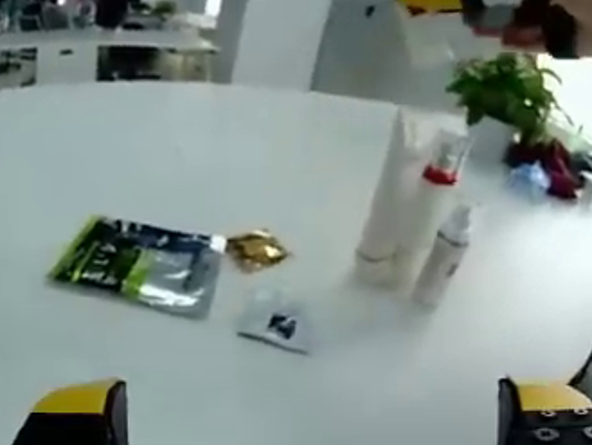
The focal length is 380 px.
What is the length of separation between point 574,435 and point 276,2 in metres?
2.940

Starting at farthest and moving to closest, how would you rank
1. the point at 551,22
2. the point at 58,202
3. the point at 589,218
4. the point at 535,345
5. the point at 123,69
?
1. the point at 123,69
2. the point at 589,218
3. the point at 58,202
4. the point at 535,345
5. the point at 551,22

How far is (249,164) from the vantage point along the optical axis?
1.985 ft

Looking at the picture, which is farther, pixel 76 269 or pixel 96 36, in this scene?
pixel 96 36

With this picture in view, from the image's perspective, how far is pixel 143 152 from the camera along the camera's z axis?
1.879 ft

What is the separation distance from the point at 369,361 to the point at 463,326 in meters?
0.126

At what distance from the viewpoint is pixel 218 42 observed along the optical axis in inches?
109.54

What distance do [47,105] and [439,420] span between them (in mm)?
928

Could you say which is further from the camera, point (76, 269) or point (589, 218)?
point (589, 218)

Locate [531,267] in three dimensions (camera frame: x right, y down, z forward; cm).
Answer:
(36.1, 6.9, 50.1)

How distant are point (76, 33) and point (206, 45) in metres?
1.053

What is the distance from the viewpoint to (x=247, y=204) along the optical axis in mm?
489

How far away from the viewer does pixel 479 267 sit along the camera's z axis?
18.52 inches

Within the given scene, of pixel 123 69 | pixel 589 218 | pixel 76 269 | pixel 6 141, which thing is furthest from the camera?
pixel 123 69

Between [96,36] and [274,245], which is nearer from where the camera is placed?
[274,245]

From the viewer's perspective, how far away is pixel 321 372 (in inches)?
11.10

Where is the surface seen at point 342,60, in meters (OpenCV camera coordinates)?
(0.431, -1.500, 3.296)

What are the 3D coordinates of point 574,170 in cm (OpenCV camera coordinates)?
(88.6, -16.6, 96.7)

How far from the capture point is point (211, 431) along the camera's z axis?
21.8 centimetres

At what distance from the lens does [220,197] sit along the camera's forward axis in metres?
0.493

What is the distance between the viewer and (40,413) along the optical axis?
77 millimetres

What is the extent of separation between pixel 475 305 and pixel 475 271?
0.080m

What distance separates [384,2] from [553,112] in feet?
8.093
